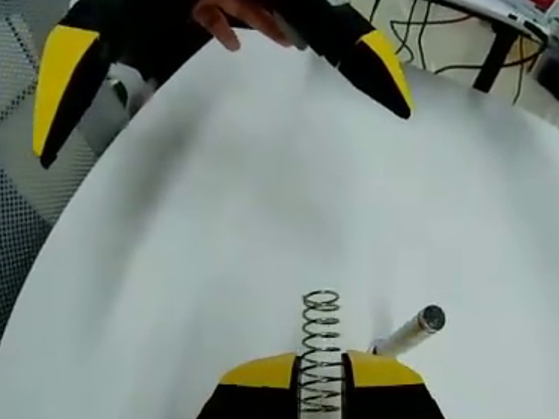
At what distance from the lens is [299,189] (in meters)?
0.224

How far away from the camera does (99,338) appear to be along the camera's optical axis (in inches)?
5.55

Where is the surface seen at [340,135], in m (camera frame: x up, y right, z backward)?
(0.065, 0.053, -0.272)

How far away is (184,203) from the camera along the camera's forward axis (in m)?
0.205

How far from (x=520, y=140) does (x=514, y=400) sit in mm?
350

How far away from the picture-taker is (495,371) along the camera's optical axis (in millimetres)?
144

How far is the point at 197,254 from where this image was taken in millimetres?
182

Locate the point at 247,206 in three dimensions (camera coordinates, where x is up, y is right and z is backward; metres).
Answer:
(0.002, -0.021, -0.209)

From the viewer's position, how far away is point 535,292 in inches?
7.23

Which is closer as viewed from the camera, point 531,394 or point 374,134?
point 531,394

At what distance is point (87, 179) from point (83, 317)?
0.110 m

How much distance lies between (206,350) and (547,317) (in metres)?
0.241

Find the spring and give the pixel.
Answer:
(322,346)

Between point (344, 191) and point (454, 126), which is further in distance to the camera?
point (454, 126)

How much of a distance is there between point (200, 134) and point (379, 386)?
0.749ft

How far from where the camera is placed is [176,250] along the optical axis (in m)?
0.182

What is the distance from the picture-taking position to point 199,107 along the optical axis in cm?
27.9

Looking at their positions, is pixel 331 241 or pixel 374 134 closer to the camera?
pixel 331 241
